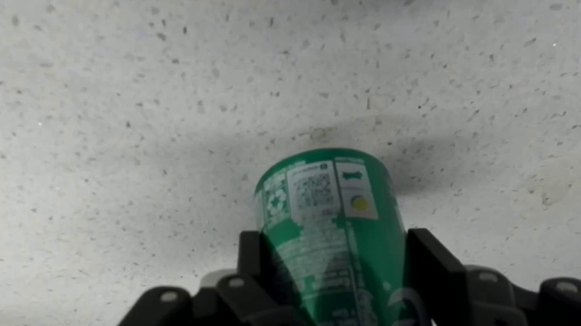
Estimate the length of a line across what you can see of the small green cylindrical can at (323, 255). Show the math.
Physical span ~ 4.6 cm
Opposite edges: (277, 268), (404, 235)
Span in the image = sqrt((404 - 277)**2 + (268 - 235)**2) = 131 px
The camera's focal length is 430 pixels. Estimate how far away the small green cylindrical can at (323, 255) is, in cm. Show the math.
Depth = focal length * physical span / span in the image = 430 * 4.6 / 131 = 15.1 cm
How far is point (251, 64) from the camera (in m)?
0.160
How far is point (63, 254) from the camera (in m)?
0.227
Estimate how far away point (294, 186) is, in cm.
15.8
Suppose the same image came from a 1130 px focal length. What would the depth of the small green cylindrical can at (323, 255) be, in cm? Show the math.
Depth = focal length * physical span / span in the image = 1130 * 4.6 / 131 = 39.7 cm
